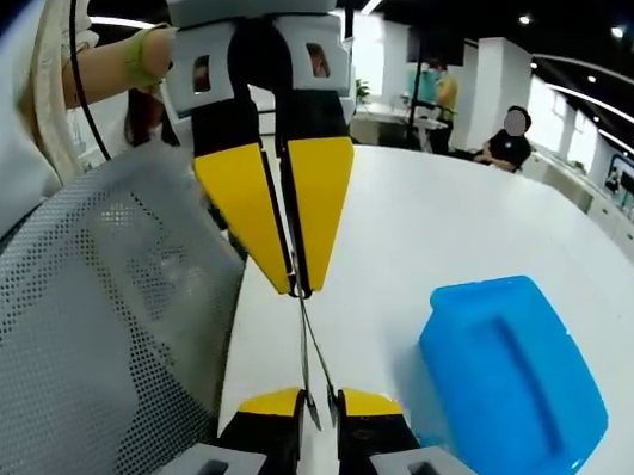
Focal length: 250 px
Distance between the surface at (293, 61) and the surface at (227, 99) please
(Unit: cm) 3 centimetres
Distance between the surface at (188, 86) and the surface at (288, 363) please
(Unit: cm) 17 centimetres
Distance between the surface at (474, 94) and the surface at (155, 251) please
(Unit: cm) 465 centimetres
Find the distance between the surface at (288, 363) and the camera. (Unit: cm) 16 centimetres
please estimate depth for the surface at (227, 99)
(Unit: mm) 73 millimetres
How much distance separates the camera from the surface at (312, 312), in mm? 205 millimetres
